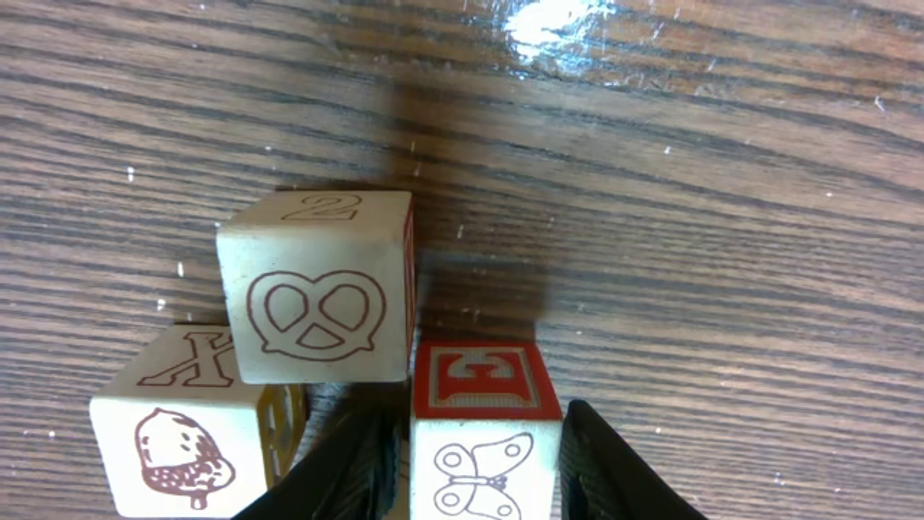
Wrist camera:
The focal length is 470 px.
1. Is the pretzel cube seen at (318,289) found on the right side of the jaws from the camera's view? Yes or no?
no
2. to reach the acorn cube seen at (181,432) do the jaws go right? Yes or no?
no
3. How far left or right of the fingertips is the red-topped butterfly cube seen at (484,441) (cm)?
0.5 to the right
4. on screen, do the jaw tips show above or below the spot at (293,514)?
above
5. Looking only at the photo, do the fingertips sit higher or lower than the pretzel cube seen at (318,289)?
lower
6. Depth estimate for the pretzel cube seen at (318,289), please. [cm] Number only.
7.8
